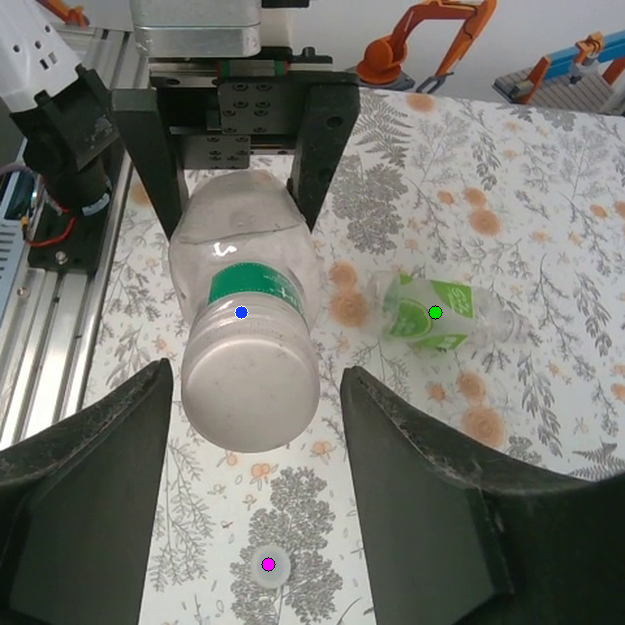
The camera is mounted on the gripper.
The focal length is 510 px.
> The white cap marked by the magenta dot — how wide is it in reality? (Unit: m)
0.033 m.
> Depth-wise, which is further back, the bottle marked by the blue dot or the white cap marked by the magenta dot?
The white cap.
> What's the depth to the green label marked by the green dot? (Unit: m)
0.482 m.
